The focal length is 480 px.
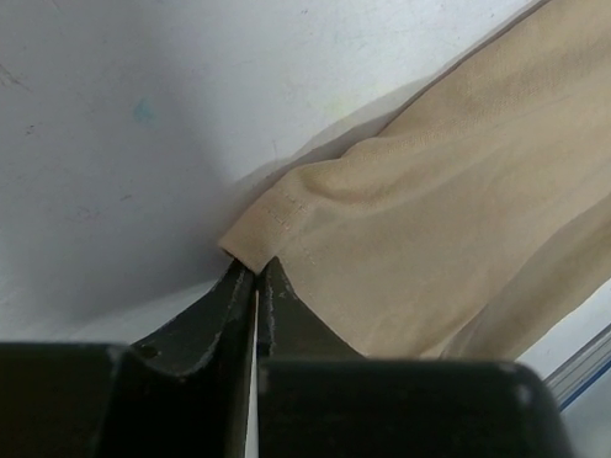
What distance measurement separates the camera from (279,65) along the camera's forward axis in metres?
0.122

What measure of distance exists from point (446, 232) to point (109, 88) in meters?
0.138

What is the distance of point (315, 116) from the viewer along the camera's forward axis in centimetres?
13.7

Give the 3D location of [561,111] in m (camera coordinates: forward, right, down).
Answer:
(0.188, 0.098, -0.045)

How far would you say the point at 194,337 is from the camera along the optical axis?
82mm

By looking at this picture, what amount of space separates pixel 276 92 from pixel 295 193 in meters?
0.030

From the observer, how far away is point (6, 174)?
0.329 ft

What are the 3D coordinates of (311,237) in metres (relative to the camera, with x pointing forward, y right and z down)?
(0.155, 0.002, 0.002)

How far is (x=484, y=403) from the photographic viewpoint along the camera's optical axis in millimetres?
33

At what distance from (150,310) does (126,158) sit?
5.1cm

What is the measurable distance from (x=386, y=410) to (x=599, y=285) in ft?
0.972

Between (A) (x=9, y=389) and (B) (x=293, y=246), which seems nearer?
(A) (x=9, y=389)

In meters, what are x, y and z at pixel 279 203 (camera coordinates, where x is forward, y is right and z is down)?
(0.141, -0.008, -0.007)

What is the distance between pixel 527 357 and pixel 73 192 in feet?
1.061

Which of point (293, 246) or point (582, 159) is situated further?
point (582, 159)

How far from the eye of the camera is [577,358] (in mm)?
403

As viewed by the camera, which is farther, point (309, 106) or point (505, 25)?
point (505, 25)

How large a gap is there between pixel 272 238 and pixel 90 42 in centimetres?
7.2

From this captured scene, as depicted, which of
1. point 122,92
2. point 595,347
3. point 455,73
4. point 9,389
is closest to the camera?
point 9,389

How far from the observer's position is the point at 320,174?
143 mm

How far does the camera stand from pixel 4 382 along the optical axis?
0.104ft

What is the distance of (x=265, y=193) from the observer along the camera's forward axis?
0.463 feet

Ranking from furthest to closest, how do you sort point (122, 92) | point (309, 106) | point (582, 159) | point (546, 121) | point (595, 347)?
point (595, 347), point (582, 159), point (546, 121), point (309, 106), point (122, 92)
